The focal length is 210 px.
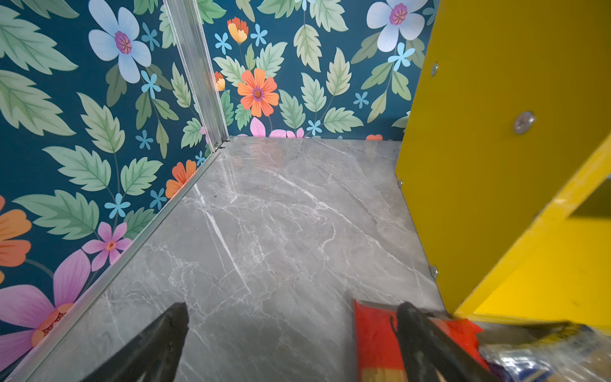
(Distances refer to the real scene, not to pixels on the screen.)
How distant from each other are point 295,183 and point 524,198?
245 millimetres

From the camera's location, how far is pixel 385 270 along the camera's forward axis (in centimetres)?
20.9

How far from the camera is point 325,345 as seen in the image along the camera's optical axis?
0.166m

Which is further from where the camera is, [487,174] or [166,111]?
[166,111]

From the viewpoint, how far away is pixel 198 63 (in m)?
0.414

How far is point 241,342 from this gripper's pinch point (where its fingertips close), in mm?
107

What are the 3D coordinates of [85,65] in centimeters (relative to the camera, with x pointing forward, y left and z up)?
(25.6, 24.9, 14.4)

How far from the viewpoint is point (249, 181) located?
0.335m

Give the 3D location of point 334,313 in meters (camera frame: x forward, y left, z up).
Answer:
(0.182, -0.035, -0.097)

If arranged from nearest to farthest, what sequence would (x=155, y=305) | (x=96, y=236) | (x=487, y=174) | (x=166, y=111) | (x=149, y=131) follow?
(x=487, y=174) < (x=155, y=305) < (x=96, y=236) < (x=149, y=131) < (x=166, y=111)

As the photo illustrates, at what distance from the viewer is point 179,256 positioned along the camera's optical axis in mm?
238

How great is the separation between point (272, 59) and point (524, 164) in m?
0.396

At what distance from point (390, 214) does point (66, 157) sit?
0.385 metres

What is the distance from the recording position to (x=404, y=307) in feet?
0.289

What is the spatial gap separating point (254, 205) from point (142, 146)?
207 mm

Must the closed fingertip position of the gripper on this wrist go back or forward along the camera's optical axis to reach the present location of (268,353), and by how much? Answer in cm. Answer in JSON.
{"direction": "forward", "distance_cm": 7.1}

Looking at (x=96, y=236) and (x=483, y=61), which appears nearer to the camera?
(x=483, y=61)

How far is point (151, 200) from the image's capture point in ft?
1.180

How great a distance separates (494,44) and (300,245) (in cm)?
21.4

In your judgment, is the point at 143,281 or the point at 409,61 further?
the point at 409,61

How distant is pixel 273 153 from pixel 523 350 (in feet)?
1.172

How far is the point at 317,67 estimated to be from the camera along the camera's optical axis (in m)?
0.391

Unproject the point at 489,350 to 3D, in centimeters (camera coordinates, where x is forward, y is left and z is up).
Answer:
(13.9, -12.8, -9.6)

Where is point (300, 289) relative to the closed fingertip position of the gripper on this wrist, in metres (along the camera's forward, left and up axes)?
(0.107, -0.007, -0.034)

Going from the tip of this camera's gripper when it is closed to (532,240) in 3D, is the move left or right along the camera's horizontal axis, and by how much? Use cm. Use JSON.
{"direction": "right", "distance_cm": 12.6}

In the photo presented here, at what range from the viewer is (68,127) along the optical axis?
0.799ft

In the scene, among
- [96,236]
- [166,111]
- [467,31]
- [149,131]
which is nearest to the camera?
[467,31]
